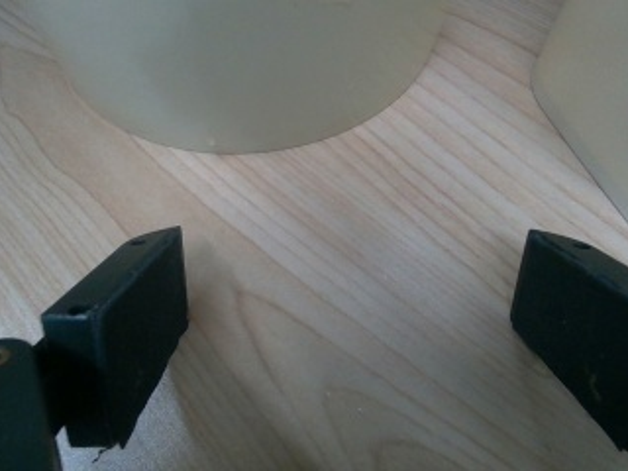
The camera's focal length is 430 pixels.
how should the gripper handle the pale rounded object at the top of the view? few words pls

gently, with light, even pressure

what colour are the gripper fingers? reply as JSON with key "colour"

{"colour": "black"}

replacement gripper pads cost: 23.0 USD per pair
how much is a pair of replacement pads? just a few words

23.0 USD per pair

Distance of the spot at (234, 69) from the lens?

3.9 inches or so.

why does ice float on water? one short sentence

Ice is less dense than liquid water, so it floats.

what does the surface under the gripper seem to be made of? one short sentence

It looks like light wood or a wood-effect laminate.

